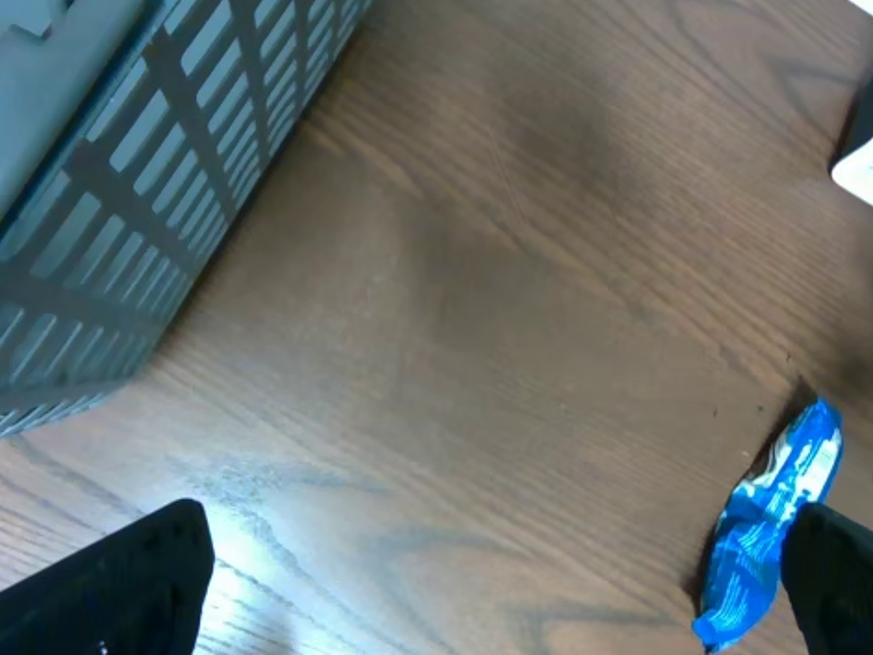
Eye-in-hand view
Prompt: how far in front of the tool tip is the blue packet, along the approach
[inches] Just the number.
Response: 10.0

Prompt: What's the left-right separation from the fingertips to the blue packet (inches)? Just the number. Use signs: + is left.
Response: -7.7

